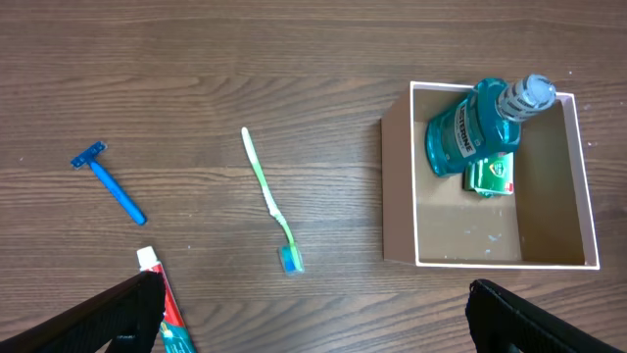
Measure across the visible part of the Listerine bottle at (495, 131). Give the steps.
Physical size: about 6.9 cm
Opposite edges: (468, 95), (511, 151)
Size in the image = sqrt((511 - 468)^2 + (151 - 95)^2) = 71 px
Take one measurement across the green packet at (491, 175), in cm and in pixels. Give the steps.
Physical size: about 6.0 cm
Opposite edges: (464, 175), (512, 175)
Size in the image = 512 - 464 = 48 px
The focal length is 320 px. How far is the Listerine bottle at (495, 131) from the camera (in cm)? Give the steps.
Depth = focal length * physical size / size in the image = 320 * 6.9 / 71 = 31.1 cm
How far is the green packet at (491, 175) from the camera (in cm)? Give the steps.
Depth = focal length * physical size / size in the image = 320 * 6.0 / 48 = 40.0 cm
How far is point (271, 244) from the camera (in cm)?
38.1
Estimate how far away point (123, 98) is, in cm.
39.9
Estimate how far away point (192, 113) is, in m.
0.404
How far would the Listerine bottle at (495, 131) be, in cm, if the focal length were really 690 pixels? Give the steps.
Depth = focal length * physical size / size in the image = 690 * 6.9 / 71 = 67.1 cm
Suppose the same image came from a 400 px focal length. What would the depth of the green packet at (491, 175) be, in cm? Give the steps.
Depth = focal length * physical size / size in the image = 400 * 6.0 / 48 = 50.0 cm
